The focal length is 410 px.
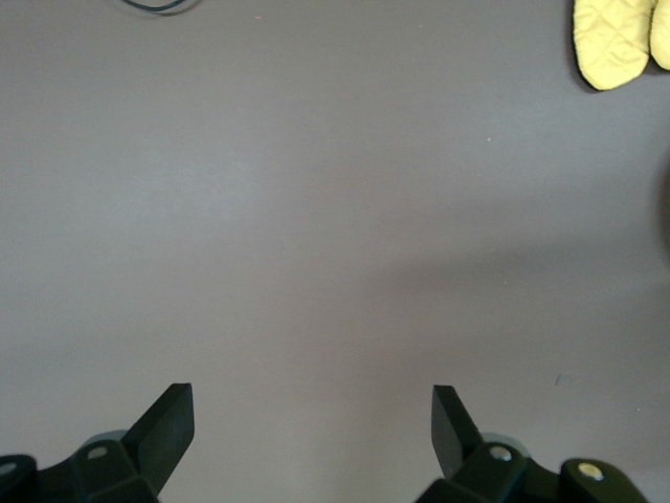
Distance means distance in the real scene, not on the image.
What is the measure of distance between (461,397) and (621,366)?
25.2 cm

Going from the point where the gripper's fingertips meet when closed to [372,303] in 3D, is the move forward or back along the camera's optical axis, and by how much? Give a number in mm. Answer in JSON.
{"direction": "forward", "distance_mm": 439}

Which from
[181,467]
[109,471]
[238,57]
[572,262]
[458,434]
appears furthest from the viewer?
[181,467]

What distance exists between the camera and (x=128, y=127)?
56.5cm

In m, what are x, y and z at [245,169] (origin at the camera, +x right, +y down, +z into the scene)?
(-0.131, -0.123, 0.574)

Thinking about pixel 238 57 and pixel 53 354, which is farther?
pixel 53 354

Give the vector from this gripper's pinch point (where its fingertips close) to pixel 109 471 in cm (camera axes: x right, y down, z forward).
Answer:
(-4.5, -1.1, -6.8)

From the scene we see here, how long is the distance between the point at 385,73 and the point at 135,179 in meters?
0.382

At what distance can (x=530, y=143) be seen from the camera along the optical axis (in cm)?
57.2

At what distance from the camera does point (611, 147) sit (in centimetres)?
57.3

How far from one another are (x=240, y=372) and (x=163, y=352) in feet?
0.392

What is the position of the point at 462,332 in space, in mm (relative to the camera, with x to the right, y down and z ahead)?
(187, 116, 612)

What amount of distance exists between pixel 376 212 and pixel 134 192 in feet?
1.140

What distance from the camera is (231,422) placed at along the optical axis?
63.1 centimetres

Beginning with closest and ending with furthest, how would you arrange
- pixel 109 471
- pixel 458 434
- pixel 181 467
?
pixel 109 471 → pixel 458 434 → pixel 181 467

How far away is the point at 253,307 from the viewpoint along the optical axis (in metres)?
0.603

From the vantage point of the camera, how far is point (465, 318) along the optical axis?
60.8 cm

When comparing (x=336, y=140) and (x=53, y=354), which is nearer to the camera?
(x=336, y=140)

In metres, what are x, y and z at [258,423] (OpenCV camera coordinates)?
(-0.125, 0.262, 0.631)

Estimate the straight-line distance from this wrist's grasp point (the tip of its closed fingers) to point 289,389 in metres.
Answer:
0.484

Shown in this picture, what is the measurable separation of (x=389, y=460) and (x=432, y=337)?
0.698ft

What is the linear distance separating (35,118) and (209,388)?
45.9 cm

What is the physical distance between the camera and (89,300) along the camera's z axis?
1.970 feet

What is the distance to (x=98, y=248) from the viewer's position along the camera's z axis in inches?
23.21

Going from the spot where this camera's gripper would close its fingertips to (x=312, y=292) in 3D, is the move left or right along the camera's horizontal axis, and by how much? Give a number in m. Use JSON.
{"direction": "left", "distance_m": 0.028}

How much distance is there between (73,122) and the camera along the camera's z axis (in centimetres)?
56.3

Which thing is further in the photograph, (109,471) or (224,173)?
(224,173)
